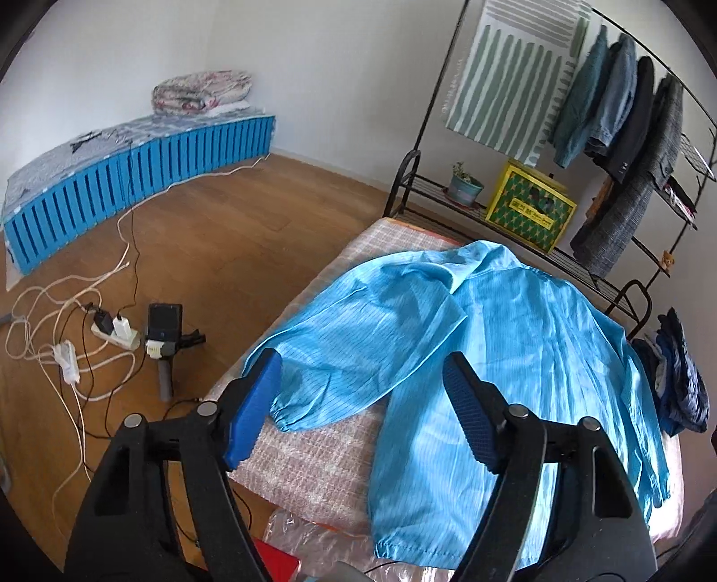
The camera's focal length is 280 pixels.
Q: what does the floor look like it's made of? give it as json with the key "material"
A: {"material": "wood"}
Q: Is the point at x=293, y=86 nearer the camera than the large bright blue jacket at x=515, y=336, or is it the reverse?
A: the large bright blue jacket at x=515, y=336
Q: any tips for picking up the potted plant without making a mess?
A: grip the pot, keep it upright
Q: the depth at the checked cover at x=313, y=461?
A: 0.250 m
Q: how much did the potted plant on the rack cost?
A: can't tell from a photo
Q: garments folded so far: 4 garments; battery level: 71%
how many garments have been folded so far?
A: 4 garments
